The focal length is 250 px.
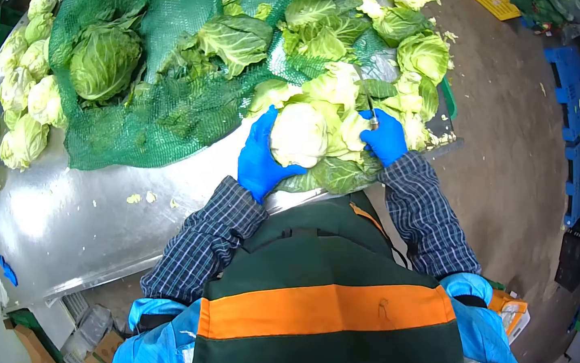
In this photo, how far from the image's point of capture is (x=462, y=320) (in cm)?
17.6

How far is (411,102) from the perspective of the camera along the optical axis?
1.562 ft

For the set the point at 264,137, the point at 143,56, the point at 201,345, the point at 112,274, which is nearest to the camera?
the point at 201,345

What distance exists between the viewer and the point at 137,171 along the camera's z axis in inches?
20.05

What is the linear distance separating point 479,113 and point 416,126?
4.556 feet

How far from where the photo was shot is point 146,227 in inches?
20.68

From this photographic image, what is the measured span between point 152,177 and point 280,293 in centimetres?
45.9

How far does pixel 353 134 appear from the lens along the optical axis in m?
0.460

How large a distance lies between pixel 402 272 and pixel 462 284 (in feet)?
0.388

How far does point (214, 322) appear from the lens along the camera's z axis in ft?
0.621

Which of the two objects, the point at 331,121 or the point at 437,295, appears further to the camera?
the point at 331,121

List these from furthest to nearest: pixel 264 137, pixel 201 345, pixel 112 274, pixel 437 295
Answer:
pixel 112 274
pixel 264 137
pixel 437 295
pixel 201 345

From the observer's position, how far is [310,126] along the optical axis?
1.317 ft

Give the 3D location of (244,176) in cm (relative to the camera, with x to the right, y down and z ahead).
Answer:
(-7.8, -0.9, 41.7)

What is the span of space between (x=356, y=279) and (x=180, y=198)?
45.3 cm

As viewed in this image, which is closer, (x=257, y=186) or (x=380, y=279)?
(x=380, y=279)

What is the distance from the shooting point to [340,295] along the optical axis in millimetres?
192

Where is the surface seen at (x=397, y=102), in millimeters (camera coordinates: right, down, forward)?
(222, -168, 471)

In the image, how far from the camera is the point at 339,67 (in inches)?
17.86

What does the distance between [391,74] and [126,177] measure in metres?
0.667

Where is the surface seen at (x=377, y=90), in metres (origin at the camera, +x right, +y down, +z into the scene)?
(0.179, -0.193, 0.475)

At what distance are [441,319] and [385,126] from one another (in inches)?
13.50

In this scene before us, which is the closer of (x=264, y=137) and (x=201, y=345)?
(x=201, y=345)
